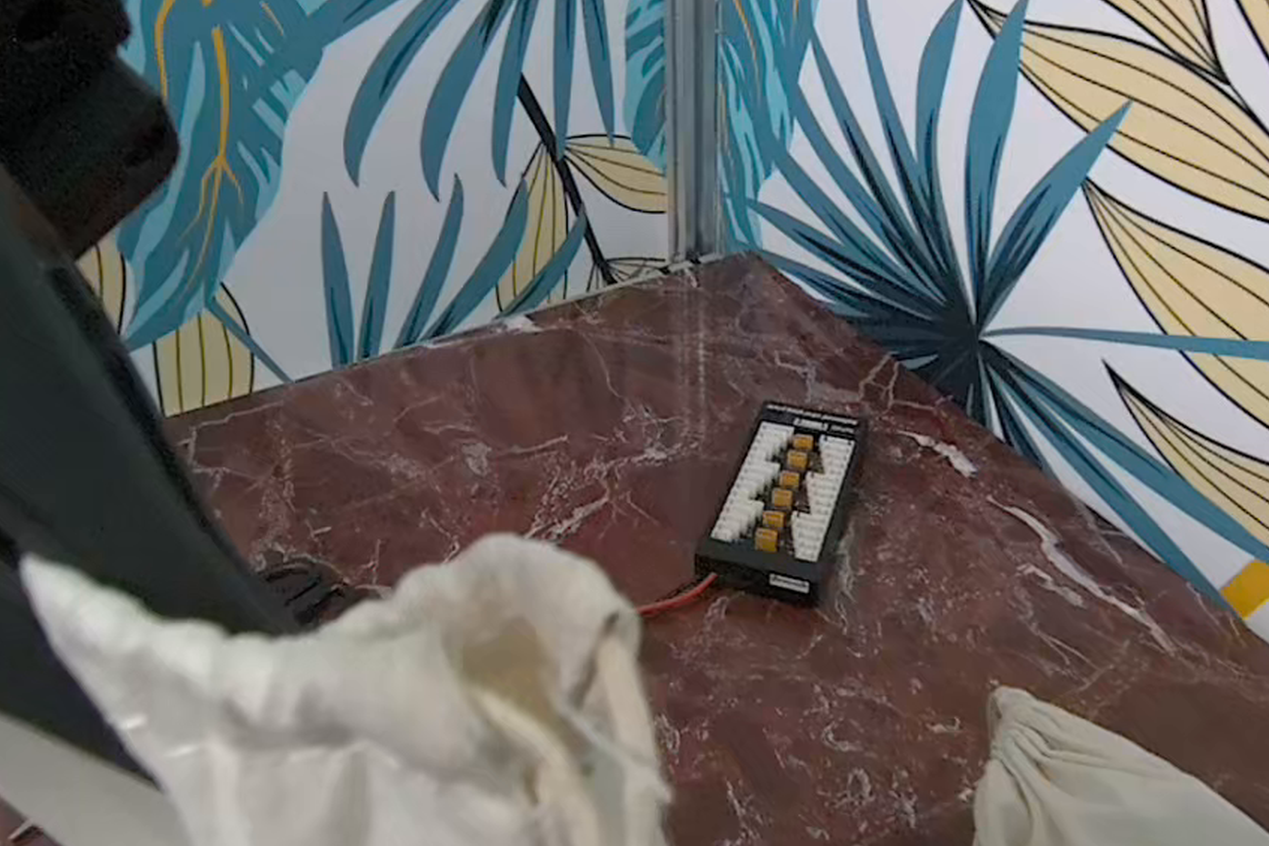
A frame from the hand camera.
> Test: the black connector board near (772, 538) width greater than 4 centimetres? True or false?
True.
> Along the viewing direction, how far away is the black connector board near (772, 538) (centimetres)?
It's about 53.9 centimetres away.
